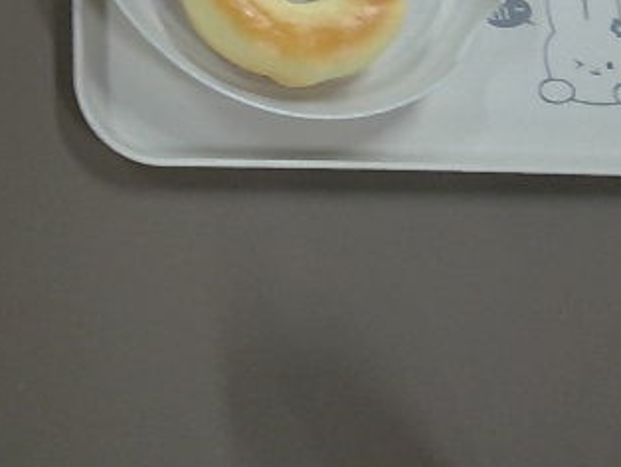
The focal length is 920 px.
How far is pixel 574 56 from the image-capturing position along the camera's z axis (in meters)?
0.445

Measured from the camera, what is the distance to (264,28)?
13.85 inches

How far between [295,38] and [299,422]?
0.504 ft

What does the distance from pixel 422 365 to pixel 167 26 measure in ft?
0.583

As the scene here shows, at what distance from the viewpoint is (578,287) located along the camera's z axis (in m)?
0.435

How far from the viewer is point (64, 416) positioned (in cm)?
34.4

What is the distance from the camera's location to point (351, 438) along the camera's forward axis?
38.7cm

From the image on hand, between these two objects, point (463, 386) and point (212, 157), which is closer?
point (212, 157)

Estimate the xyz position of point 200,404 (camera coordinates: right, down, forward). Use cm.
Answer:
(-4.3, 6.7, 36.4)

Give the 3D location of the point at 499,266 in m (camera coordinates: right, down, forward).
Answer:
(0.083, 0.014, 0.421)

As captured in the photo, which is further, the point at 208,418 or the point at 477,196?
the point at 477,196

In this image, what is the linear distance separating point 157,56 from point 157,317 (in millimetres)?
105

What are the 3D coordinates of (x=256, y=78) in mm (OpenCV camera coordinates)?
(-22, -64, 374)

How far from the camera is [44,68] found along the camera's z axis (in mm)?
352

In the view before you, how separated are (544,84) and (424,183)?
81 millimetres

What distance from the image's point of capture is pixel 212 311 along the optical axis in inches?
14.54

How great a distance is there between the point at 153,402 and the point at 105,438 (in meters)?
0.022

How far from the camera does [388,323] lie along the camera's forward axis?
1.305ft

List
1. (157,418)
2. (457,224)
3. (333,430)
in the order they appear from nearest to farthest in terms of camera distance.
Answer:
(157,418), (333,430), (457,224)

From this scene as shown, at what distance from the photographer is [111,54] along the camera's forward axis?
0.359 m

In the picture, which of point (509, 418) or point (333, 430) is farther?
point (509, 418)

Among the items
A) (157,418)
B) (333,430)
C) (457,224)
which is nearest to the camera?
(157,418)

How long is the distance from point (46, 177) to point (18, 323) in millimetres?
57
